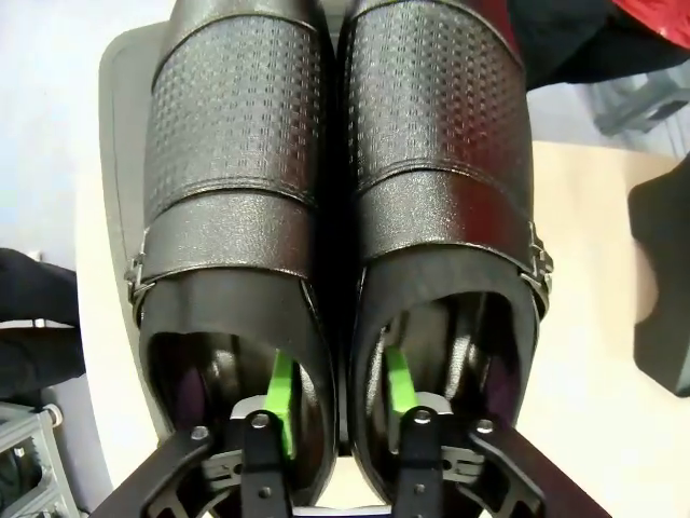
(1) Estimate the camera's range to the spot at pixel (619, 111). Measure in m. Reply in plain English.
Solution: The estimated depth of the spot at pixel (619, 111) from the camera is 1.12 metres.
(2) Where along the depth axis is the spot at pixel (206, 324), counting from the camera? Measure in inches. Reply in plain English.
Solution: The depth of the spot at pixel (206, 324) is 4 inches.
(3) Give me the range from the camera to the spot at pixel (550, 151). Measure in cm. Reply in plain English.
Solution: The distance from the camera to the spot at pixel (550, 151) is 29 centimetres.
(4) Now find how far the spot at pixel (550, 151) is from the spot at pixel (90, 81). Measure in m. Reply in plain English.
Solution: The spot at pixel (550, 151) lies at a distance from the spot at pixel (90, 81) of about 1.57 metres.
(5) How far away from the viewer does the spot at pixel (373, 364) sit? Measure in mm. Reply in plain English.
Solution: The depth of the spot at pixel (373, 364) is 105 millimetres.
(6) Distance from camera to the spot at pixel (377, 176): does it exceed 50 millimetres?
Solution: Yes.
